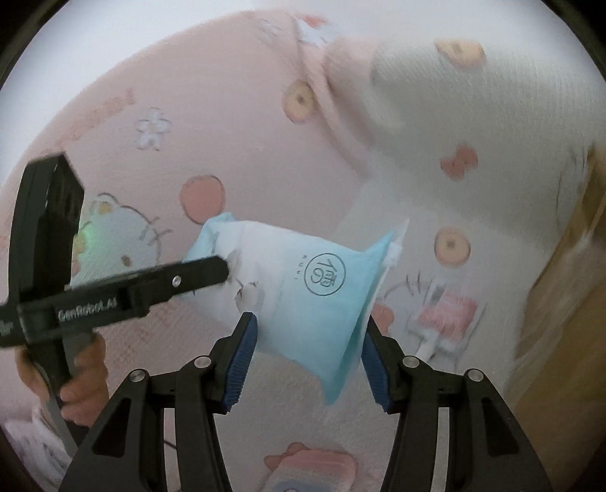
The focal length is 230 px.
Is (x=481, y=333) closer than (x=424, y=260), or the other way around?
(x=481, y=333)

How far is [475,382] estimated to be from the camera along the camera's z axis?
55 mm

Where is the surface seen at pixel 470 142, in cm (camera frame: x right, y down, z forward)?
(20.4, -14.3, 20.2)

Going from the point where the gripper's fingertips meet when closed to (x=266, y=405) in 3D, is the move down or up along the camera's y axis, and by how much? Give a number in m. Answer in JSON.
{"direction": "down", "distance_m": 0.135}

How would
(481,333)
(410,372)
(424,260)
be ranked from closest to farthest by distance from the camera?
(410,372) < (481,333) < (424,260)

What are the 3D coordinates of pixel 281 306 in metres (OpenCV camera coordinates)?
(-0.012, 0.026, 0.125)

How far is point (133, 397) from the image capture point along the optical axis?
0.167 feet

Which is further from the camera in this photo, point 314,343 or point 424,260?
point 424,260

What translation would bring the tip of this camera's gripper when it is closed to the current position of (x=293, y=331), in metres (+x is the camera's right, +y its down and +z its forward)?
(-0.006, 0.003, -0.006)

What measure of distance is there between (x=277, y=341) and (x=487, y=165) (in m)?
0.32

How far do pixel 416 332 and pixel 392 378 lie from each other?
0.627 feet

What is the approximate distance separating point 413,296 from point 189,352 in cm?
32.2

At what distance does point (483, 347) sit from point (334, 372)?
0.638 ft

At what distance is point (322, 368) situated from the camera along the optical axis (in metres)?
0.12

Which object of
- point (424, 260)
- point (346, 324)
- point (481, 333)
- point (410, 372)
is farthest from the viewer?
point (424, 260)

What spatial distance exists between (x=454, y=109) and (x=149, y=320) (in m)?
0.48

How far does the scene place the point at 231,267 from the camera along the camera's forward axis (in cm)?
14.1

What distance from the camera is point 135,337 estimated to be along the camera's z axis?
246 mm

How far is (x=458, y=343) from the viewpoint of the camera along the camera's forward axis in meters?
0.20

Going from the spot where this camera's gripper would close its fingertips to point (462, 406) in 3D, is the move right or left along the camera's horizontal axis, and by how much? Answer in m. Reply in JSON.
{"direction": "right", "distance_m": 0.051}

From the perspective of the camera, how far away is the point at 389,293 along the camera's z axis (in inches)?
10.90

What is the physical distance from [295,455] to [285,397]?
0.241ft

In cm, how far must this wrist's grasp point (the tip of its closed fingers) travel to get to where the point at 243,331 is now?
4.1

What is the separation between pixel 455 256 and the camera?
26.8 centimetres

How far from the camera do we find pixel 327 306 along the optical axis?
113mm

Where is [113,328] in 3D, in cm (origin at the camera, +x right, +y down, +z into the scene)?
(-25.1, 9.2, 22.3)

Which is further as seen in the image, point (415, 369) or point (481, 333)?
point (481, 333)
